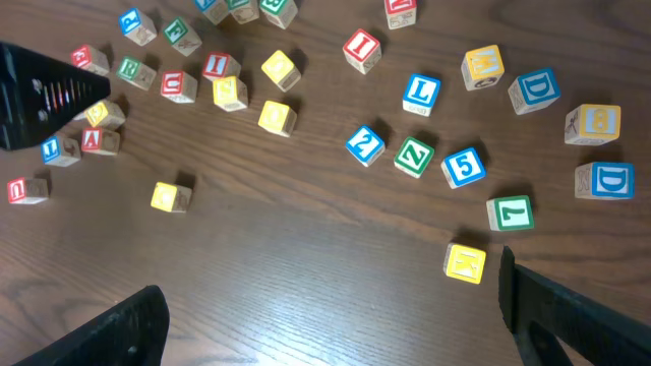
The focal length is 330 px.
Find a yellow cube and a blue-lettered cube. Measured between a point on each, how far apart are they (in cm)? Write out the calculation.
Yellow cube: pixel (464, 257), depth: about 30.4 cm
Blue-lettered cube: pixel (364, 145), depth: about 33.8 cm
Offset across the image: about 13.8 cm
Depth offset = 33.8 - 30.4 = 3.4 cm
Straight-line distance = sqrt(offset across the image^2 + depth offset^2) = sqrt(13.8^2 + 3.4^2) = 14.2 cm
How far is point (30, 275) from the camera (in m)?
0.464
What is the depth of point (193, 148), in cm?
42.2
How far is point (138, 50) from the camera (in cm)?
46.3
